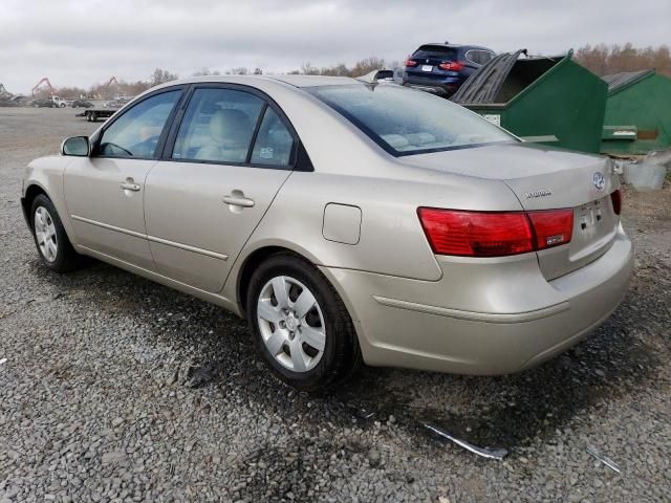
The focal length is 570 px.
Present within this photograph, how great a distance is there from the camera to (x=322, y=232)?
2.45 meters

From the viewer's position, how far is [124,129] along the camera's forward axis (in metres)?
3.85

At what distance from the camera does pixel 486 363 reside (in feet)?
7.27

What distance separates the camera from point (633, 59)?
122 ft

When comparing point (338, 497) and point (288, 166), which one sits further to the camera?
point (288, 166)

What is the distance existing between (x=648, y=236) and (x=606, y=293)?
3.54m

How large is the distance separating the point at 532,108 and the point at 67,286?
17.7 feet

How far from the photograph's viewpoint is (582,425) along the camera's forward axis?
250cm

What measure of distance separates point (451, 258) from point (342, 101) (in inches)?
45.0

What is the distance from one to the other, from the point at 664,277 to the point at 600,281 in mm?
2246

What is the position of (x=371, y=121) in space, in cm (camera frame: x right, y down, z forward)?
(17, -62, 270)

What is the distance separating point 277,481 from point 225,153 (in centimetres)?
169

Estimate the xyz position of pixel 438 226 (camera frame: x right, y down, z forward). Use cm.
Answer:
(39, -9, 215)

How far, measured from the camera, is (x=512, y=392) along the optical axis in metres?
2.77

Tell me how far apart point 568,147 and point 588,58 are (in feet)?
103

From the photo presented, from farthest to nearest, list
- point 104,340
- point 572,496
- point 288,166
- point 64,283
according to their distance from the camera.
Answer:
point 64,283, point 104,340, point 288,166, point 572,496

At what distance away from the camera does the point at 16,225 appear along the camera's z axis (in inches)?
254

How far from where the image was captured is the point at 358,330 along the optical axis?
246cm

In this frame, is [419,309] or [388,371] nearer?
[419,309]

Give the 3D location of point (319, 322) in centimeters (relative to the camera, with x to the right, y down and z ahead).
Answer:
(-8, 33, 264)

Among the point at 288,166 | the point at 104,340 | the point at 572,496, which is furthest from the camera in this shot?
the point at 104,340

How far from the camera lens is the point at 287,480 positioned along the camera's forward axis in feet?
7.24

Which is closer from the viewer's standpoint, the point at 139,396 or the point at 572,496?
the point at 572,496
